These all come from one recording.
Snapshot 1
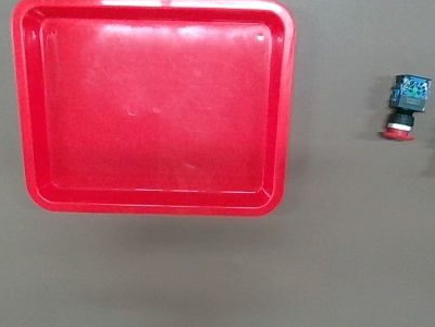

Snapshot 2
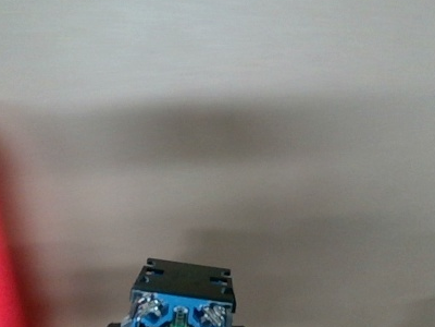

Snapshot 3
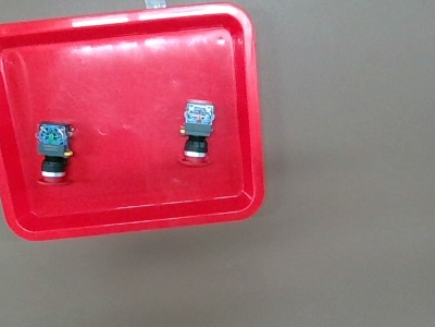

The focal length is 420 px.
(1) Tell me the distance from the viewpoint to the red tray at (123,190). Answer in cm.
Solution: The red tray at (123,190) sits about 55.0 cm away.
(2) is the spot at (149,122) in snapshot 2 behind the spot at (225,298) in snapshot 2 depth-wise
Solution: Yes.
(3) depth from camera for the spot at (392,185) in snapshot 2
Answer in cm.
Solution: I'd say 21.5 cm.
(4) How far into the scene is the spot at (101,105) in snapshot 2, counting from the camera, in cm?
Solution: That's 20.1 cm.
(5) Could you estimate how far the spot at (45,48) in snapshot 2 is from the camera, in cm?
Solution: Close to 19.5 cm.
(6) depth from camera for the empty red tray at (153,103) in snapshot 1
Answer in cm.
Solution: The empty red tray at (153,103) in snapshot 1 sits about 53.9 cm away.
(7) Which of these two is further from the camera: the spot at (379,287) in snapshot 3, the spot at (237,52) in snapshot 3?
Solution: The farther one is the spot at (379,287) in snapshot 3.
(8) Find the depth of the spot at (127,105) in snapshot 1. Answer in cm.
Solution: The camera is 53.8 cm from the spot at (127,105) in snapshot 1.
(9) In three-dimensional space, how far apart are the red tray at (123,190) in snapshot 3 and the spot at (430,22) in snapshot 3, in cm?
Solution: Looks like 44.2 cm.
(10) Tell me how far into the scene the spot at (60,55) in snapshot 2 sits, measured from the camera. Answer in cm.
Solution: Roughly 19.6 cm from the viewpoint.
